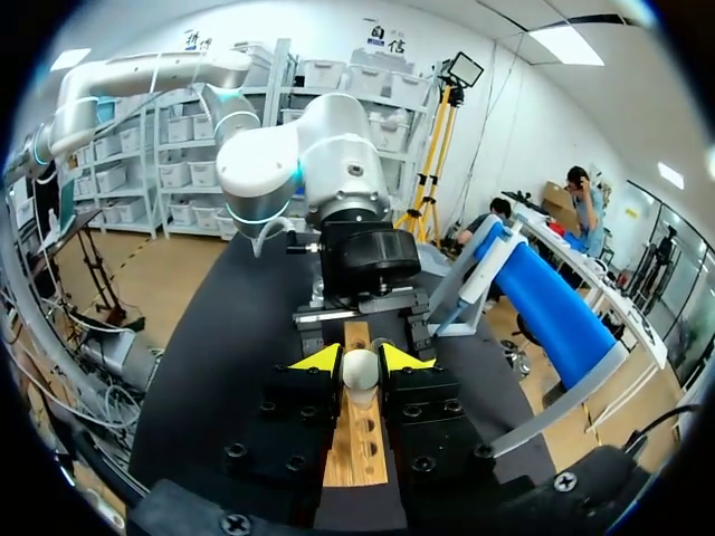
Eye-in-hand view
The surface at (x=406, y=150) from the surface at (x=315, y=192), distance? Round it. Say it as you would aloud. -> two hundred eight centimetres
How distant is the surface at (x=239, y=162) from the surface at (x=383, y=265)? Round it. Say it as you would aloud. -> twenty centimetres
depth check: the surface at (x=369, y=151) vs the surface at (x=383, y=265), which is farther -> the surface at (x=369, y=151)
The surface at (x=406, y=150) vs the surface at (x=239, y=162): is the first one farther from the camera? (Y/N) -> Y
Say the depth of the surface at (x=363, y=462). Round it. Say it as you would aloud. -> eighteen centimetres
Which is the closer of the two, the surface at (x=270, y=104) or the surface at (x=315, y=192)? -> the surface at (x=315, y=192)
